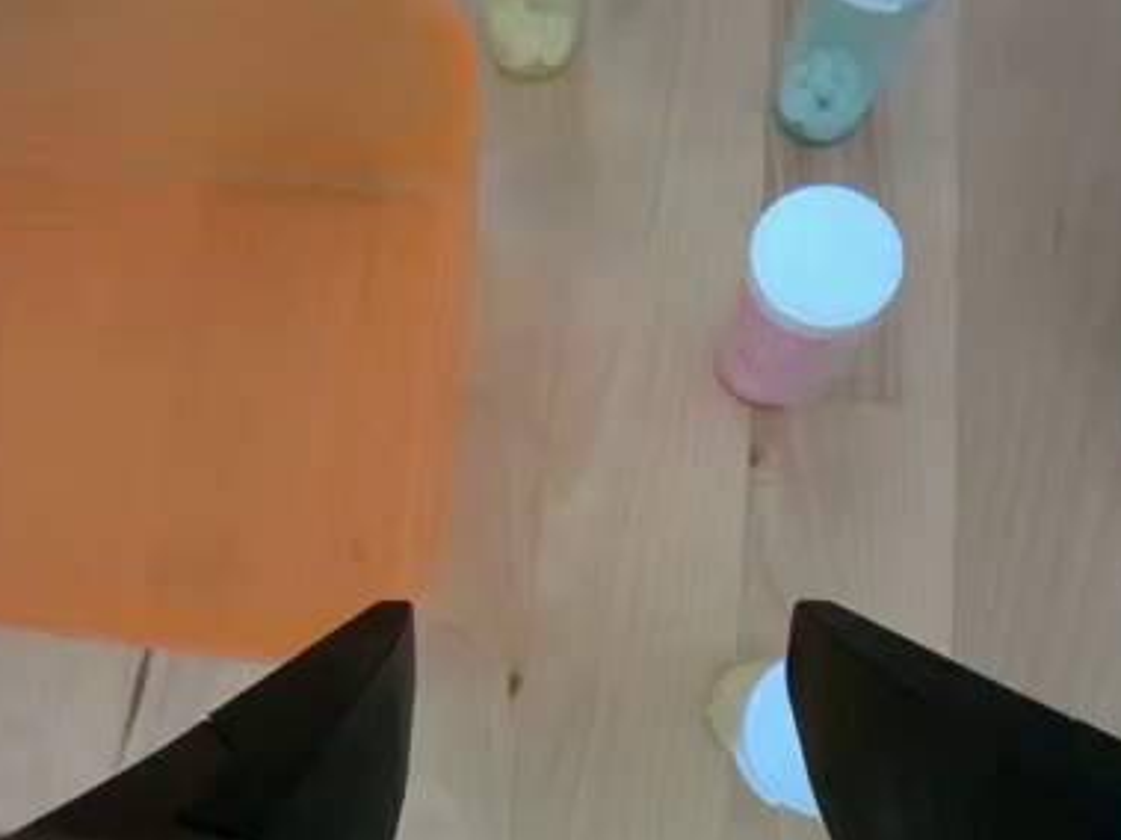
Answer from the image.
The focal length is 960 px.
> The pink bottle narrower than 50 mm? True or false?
true
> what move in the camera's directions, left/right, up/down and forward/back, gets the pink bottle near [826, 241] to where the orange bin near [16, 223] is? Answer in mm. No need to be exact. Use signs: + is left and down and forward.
(185, -26, 82)
